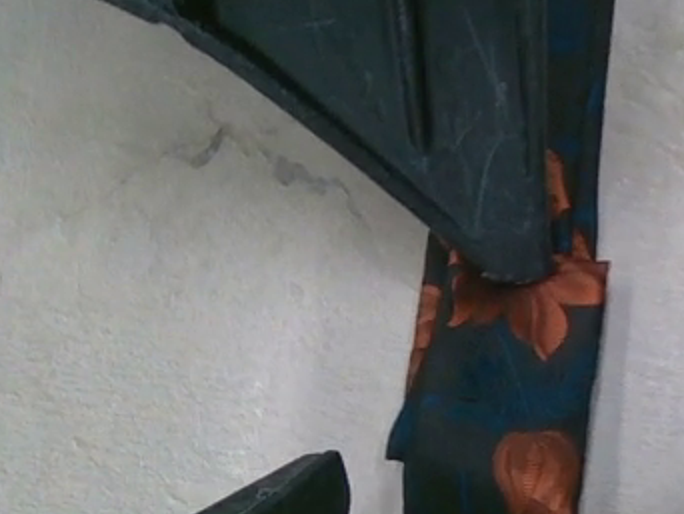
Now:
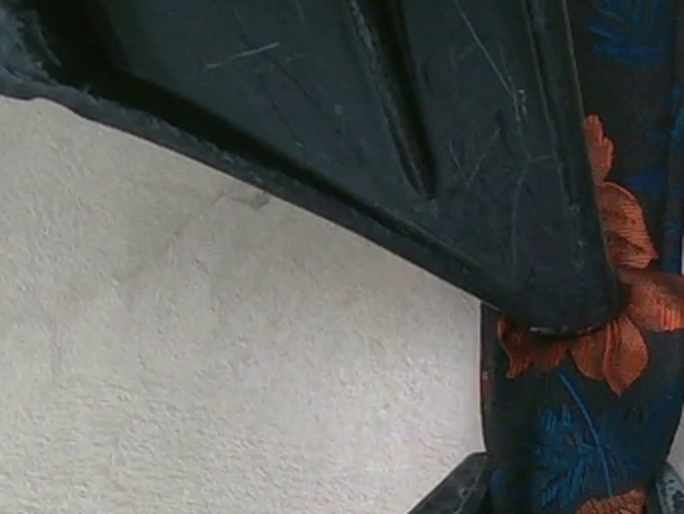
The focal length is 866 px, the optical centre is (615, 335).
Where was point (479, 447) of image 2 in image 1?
[379, 377]
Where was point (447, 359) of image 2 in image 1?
[357, 303]
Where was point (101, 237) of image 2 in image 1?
[49, 179]
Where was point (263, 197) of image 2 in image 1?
[207, 155]
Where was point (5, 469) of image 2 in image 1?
out of view
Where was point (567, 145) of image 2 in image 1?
moved
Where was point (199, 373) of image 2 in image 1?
[133, 302]
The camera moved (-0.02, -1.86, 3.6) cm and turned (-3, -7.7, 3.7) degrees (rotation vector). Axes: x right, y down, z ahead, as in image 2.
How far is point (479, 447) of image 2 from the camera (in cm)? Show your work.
Same point in image 1: (379, 377)
Lens distortion: small
With the camera's turn undone = (379, 377) rotated by (3, 7.7, -3.7) degrees = (502, 342)
Disparity in y = 342 − 447 = -105 px
Pixels from centre = 342 − 335 = 7 px
Depth = (focal length × move down − pixels from centre × move ahead) ÷ disparity = (866 × (-1.86) − 7 × 3.6) ÷ (-105) = (-1610.76 − 25.2) ÷ (-105) = -1635.96 ÷ (-105) = 15.6 cm
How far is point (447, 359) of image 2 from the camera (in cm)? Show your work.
Same point in image 1: (357, 303)
Lens distortion: small
With the camera's turn undone = (357, 303) rotated by (3, 7.7, -3.7) degrees = (476, 272)
Disparity in y = 272 − 359 = -87 px
Pixels from centre = 272 − 335 = -63 px
Depth = (focal length × move down − pixels from centre × move ahead) ÷ disparity = (866 × (-1.86) − (-63) × 3.6) ÷ (-87) = (-1610.76 − (-226.8)) ÷ (-87) = -1383.96 ÷ (-87) = 15.9 cm
